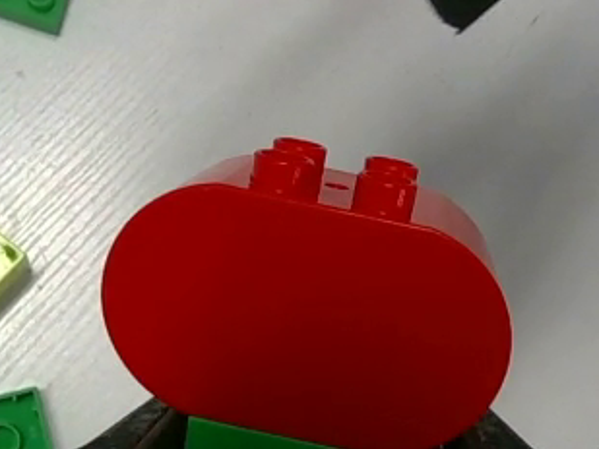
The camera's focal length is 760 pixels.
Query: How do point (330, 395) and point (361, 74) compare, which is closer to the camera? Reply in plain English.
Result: I'd say point (330, 395).
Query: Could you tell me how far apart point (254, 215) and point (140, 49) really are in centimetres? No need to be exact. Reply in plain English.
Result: They're about 23 cm apart.
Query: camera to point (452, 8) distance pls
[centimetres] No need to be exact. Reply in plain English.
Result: About 16 cm.
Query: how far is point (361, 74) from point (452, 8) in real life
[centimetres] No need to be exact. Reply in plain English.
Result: approx 19 cm
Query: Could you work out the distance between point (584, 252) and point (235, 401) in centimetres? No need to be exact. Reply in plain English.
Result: 28 cm or so.
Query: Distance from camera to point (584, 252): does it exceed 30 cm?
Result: Yes
